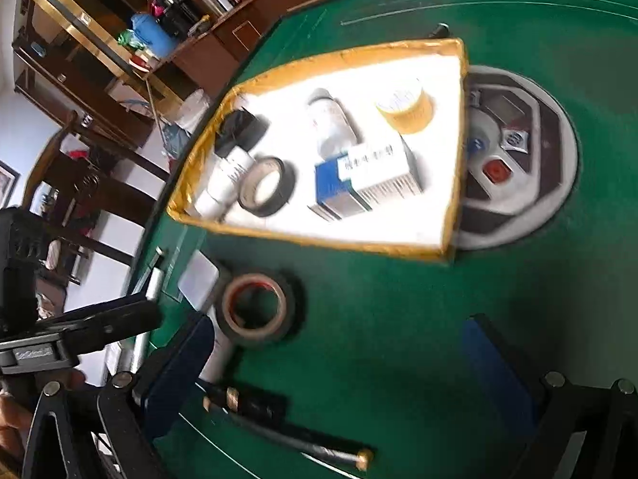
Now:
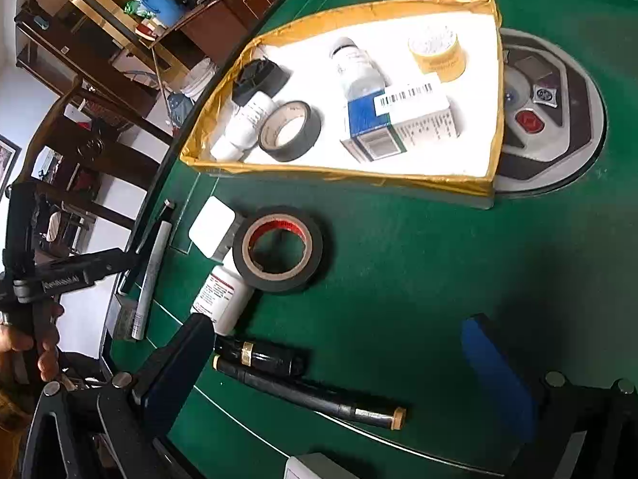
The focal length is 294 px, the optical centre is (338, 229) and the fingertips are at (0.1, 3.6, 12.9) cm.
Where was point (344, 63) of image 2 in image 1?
[318, 117]
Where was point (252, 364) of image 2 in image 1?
[237, 408]
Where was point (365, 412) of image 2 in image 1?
[335, 452]
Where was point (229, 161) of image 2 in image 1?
[211, 218]
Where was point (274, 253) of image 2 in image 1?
[253, 310]
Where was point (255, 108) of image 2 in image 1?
[233, 164]
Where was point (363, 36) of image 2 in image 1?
[338, 84]
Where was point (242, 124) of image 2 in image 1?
[222, 180]
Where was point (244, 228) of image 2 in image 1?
[225, 286]
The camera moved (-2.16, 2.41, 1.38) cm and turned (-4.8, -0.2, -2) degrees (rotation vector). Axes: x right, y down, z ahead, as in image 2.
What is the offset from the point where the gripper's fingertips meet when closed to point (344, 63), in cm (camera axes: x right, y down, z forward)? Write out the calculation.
Match in image 1: (318, 117)
Lens distortion: too large to triangulate
Depth by eye ≈ 21.5 cm
Right of the camera ≈ 0.5 cm
Down from the camera ≈ -13.6 cm
From the fingertips = (right, down, depth) - fingertips = (0.5, -13.6, 21.5) - (0.1, 3.6, 12.9) = (0.4, -17.2, 8.6) cm
Is that point where the fingertips would close? no
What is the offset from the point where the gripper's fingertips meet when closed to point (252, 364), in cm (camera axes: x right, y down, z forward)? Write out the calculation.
Match in image 1: (237, 408)
Lens distortion: too large to triangulate
Depth by eye ≈ 17.8 cm
Right of the camera ≈ -5.8 cm
Down from the camera ≈ 9.2 cm
From the fingertips = (right, down, depth) - fingertips = (-5.8, 9.2, 17.8) - (0.1, 3.6, 12.9) = (-5.9, 5.6, 4.9) cm
Is that point where the fingertips would close? no
